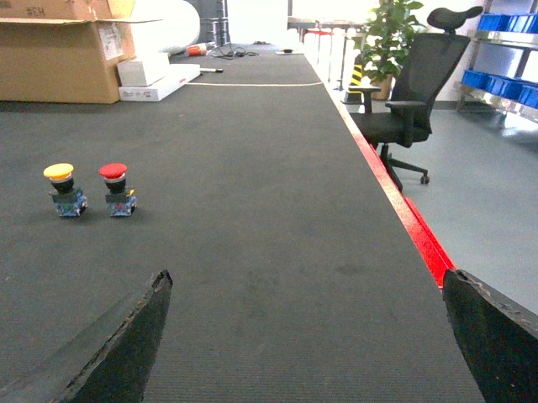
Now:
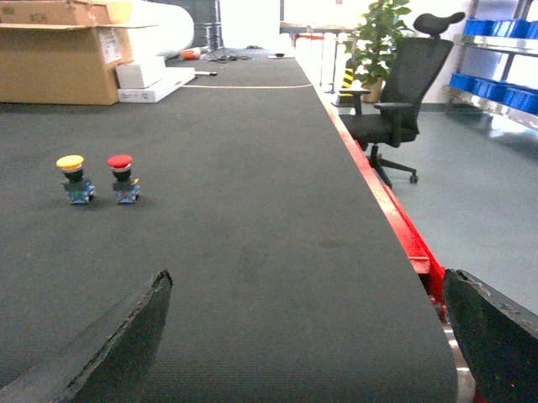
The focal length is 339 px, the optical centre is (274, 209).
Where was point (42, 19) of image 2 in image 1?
[39, 13]
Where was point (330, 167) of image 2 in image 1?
[344, 175]
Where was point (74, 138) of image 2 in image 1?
[70, 140]
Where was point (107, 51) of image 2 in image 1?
[107, 47]
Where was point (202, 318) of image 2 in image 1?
[201, 364]
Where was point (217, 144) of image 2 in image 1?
[222, 148]
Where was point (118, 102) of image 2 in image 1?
[119, 100]
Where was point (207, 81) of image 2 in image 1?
[212, 79]
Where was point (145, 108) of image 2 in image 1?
[148, 107]
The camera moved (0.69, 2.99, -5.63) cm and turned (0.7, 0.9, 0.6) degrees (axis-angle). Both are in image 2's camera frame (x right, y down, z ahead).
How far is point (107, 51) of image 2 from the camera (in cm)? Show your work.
In image 1: (107, 47)
Lens distortion: small
With the camera's turn undone = (107, 47) rotated by (-0.7, -0.9, -0.6) degrees = (100, 53)
Shift in x = 100 - 107 = -7 px, too small to triangulate
Depth ≈ 112.1 cm
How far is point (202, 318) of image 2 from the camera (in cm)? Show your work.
In image 1: (201, 364)
Lens distortion: small
With the camera's turn undone = (201, 364) rotated by (-0.7, -0.9, -0.6) degrees = (197, 370)
Shift in y = 370 - 318 = 52 px
Pixels from centre = 370 - 209 = 161 px
Depth = (focal length * move down - pixels from centre * move ahead) / shift = (339 * 2.99 - 161 * (-5.63)) / 52 = (1013.61 - (-906.43)) / 52 = 1920.04 / 52 = 36.9 cm
